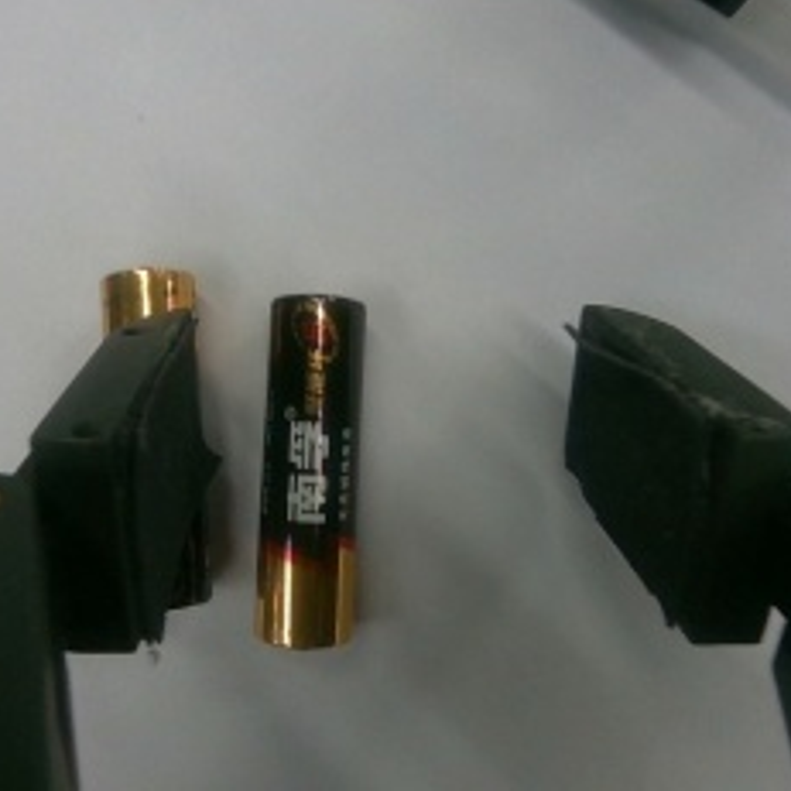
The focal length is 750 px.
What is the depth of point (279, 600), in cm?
10.4
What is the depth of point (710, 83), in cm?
11.4
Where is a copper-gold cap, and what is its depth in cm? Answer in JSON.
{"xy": [142, 292], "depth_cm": 10.6}
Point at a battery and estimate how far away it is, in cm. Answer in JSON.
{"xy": [320, 320], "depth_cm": 10.5}
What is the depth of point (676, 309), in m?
0.11
